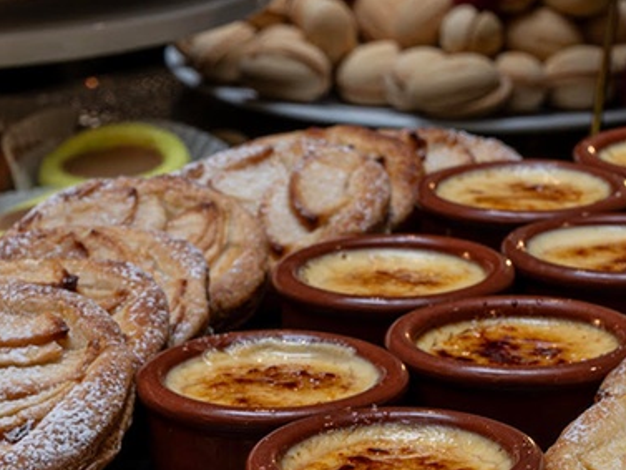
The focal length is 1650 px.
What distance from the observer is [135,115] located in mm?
3546

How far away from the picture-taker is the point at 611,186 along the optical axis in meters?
2.16

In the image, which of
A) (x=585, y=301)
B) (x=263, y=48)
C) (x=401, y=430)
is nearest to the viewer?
(x=401, y=430)

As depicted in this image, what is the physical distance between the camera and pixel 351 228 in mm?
2008

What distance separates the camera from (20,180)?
2994 mm

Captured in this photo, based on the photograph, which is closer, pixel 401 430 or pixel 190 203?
pixel 401 430

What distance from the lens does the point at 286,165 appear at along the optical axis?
2229mm

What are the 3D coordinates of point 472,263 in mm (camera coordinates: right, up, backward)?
(186, -33, -1918)

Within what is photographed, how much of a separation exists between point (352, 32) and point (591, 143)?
52.3 inches

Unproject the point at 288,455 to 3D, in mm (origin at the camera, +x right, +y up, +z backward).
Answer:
(-21, -187, -1391)

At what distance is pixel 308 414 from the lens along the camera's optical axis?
1.45m

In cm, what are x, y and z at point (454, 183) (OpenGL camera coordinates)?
(19, 7, -222)

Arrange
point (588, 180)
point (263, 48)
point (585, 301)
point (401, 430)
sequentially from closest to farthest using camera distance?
point (401, 430) < point (585, 301) < point (588, 180) < point (263, 48)

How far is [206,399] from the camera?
1529 millimetres

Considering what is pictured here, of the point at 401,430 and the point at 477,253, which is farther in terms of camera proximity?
the point at 477,253

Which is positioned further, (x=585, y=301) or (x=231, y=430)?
(x=585, y=301)

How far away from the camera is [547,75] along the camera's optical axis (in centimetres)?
339

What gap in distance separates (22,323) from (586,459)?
0.57 meters

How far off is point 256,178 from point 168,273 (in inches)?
17.5

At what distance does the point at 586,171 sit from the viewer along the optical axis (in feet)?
7.25

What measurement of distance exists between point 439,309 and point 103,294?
35 centimetres

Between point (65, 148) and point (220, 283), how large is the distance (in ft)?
4.23

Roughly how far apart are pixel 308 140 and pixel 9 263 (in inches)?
23.5
